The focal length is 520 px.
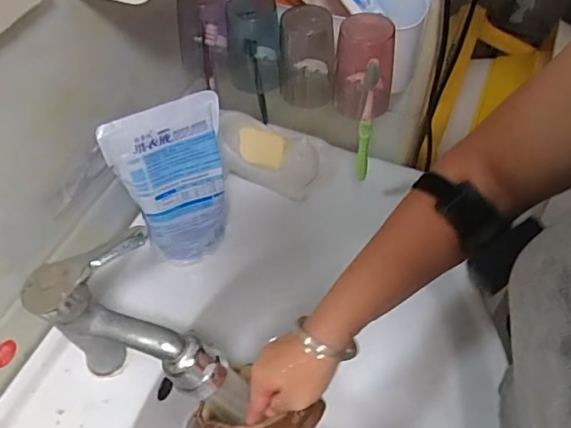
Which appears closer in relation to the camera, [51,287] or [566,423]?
[566,423]

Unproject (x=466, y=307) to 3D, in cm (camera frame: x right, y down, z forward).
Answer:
(20.9, 10.9, 59.4)

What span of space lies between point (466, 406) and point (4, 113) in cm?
56.8

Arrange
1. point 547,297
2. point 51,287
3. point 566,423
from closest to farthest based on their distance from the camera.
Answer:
point 566,423 < point 547,297 < point 51,287

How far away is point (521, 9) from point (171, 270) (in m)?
1.03

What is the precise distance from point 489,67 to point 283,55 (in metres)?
0.61

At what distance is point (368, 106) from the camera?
1.858ft

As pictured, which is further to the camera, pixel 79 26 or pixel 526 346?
pixel 79 26

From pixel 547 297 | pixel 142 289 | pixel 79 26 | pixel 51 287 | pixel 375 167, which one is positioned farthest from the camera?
pixel 375 167

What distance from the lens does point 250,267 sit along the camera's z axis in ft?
2.20

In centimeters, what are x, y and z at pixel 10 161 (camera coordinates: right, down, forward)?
(-24.6, -4.7, 46.3)

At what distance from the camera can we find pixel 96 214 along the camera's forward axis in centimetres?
60.5

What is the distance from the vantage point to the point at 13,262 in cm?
51.6

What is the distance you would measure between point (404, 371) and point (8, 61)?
0.54m

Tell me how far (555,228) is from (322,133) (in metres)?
0.45

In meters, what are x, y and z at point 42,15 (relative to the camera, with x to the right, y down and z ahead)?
(-0.206, -0.168, 0.438)

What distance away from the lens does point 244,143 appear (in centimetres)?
72.6

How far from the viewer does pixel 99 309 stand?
0.49 m

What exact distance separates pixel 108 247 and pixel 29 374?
213 mm

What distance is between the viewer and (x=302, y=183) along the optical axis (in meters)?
0.72

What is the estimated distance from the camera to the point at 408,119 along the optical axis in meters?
0.70

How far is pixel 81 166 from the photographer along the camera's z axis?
559 millimetres

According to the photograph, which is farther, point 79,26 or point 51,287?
point 79,26
